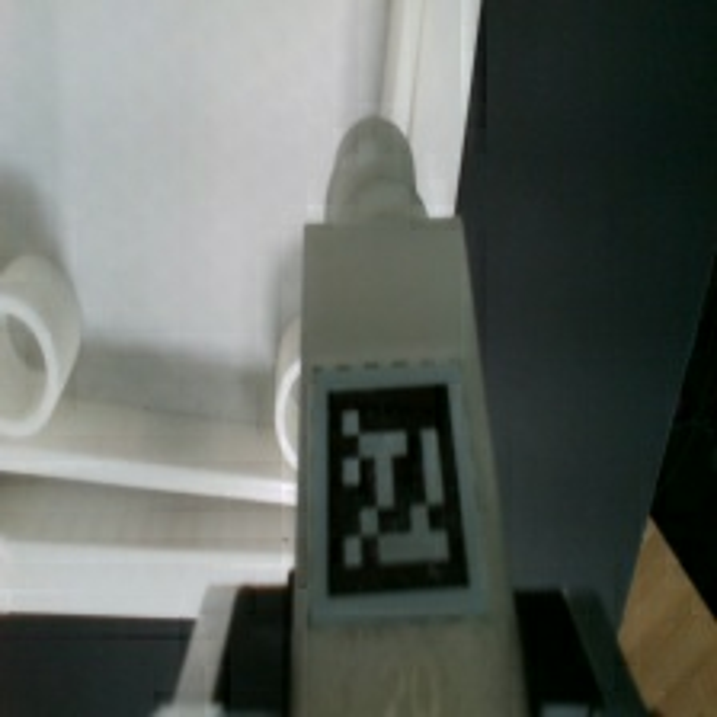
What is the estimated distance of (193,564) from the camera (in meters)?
0.215

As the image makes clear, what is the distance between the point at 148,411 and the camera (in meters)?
0.226

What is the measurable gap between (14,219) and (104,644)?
124mm

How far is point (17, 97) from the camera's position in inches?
7.43

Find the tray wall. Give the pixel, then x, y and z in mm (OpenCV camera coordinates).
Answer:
(193, 433), at (-75, 20, 222)

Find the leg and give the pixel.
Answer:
(385, 337)

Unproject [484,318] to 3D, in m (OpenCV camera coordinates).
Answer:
(0.058, -0.009, 0.243)

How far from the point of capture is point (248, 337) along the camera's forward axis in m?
0.225

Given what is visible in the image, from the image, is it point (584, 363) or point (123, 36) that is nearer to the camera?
point (123, 36)

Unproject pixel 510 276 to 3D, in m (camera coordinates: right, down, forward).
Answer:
(0.070, -0.020, 0.239)

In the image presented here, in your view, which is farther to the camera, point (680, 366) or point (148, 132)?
point (680, 366)

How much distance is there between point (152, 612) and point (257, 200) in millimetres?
109

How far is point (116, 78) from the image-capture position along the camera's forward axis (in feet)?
0.633

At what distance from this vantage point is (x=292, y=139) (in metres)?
0.208

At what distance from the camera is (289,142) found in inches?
8.20

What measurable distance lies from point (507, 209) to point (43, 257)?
19.7 cm

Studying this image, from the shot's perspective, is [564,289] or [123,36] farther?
[564,289]

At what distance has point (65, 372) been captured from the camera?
0.657 ft

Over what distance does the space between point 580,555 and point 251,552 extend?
185mm
